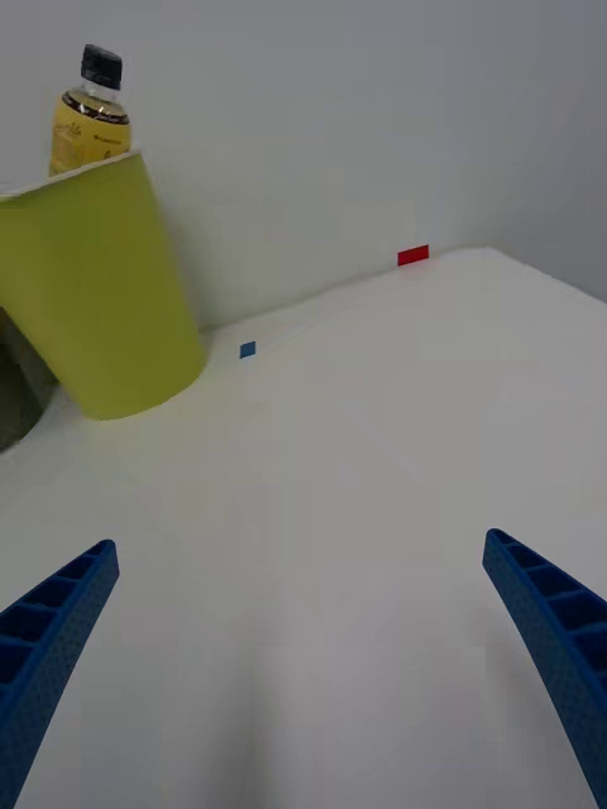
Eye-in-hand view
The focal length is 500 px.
Would a 1in slot accommodate the yellow bottle widthwise? Answer: no
What distance separates the yellow bottle located at column 89, row 118 from the light green bin located at column 106, row 310? Tell me briefly. Answer: Close to 6.4in.
